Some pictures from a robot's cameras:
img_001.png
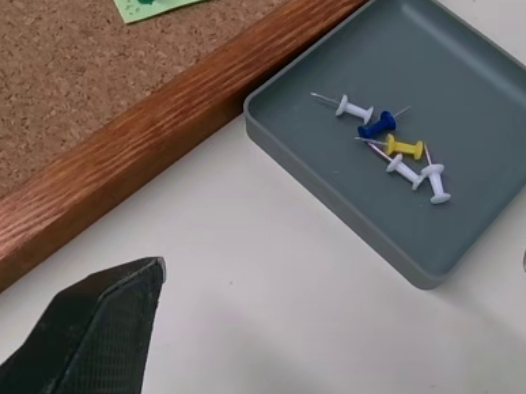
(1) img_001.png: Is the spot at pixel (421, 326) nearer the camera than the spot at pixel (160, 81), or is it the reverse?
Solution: The spot at pixel (421, 326)
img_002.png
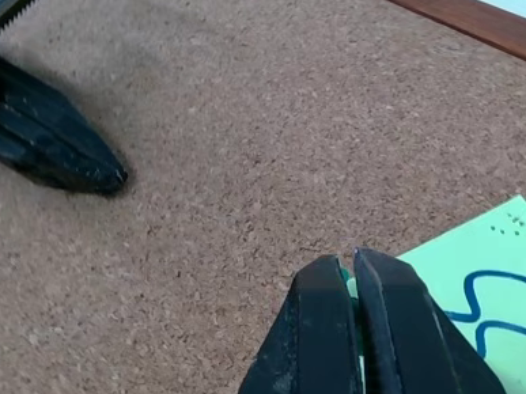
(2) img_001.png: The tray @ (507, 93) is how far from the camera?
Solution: 20.0 centimetres
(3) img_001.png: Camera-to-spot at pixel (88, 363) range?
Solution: 6.7 centimetres
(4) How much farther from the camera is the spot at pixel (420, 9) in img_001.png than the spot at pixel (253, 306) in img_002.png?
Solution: 5.4 centimetres
